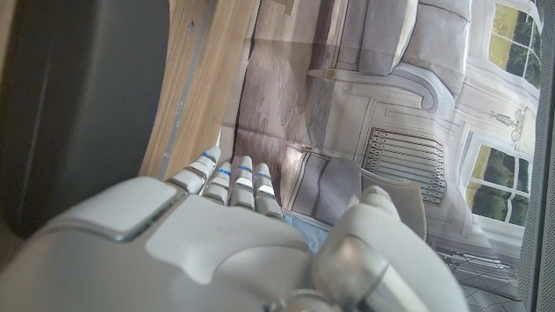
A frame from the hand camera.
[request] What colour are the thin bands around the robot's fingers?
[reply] The thin bands around the fingers are blue.
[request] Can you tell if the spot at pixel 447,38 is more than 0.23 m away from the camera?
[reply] Yes
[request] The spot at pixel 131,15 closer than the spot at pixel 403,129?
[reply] Yes
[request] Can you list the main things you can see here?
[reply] I can see a pale robotic hand, a printed sheet showing a room with windows and furniture, a strip of light wood and a large dark object.
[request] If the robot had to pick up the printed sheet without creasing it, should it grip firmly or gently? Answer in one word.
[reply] Gently
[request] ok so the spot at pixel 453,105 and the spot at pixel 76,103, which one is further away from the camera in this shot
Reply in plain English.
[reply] The spot at pixel 453,105, I'd say.
